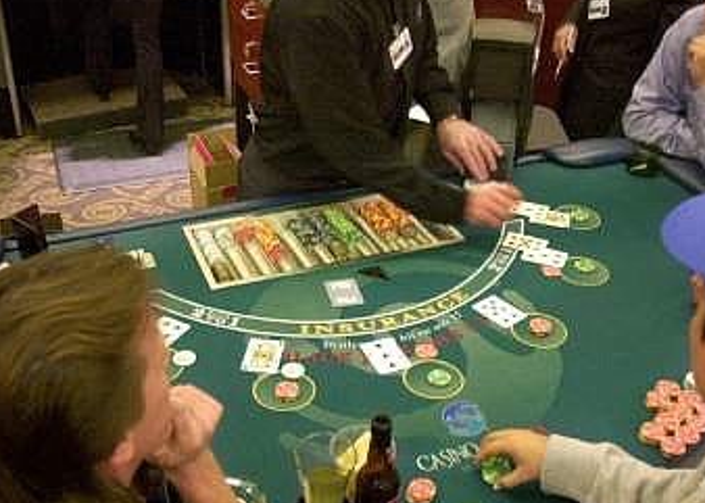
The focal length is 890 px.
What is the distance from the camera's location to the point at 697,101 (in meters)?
2.61

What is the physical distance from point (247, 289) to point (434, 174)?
0.82 metres

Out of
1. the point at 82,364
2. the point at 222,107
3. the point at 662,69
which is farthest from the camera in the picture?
the point at 222,107

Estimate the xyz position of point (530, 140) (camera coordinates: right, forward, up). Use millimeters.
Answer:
(778, 3890, 481)

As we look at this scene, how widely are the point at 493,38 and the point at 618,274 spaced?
1224 mm

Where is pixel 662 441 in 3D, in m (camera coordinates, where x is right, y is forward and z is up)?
(0.60, 1.72, -0.37)

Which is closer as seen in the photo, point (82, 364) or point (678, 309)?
point (82, 364)

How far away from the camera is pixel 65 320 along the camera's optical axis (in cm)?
104

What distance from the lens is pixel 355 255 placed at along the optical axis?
222 centimetres

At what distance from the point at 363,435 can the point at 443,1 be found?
232cm

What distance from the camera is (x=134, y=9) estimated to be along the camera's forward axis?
179 inches

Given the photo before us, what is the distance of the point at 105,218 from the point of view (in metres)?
4.21

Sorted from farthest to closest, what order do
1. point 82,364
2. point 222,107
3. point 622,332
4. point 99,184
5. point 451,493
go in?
1. point 222,107
2. point 99,184
3. point 622,332
4. point 451,493
5. point 82,364

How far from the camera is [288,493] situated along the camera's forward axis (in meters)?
1.58

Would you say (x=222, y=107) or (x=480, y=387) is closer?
(x=480, y=387)

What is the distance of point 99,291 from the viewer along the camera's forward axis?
1.08 metres

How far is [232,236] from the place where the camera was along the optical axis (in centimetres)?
227

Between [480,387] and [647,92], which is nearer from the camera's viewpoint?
[480,387]

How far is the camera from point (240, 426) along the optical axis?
1.72m

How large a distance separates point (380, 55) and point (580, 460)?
49.4 inches

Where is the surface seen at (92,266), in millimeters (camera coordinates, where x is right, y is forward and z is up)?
(-325, 1116, -19)

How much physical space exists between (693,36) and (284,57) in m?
1.29

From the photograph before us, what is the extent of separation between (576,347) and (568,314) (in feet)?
0.38
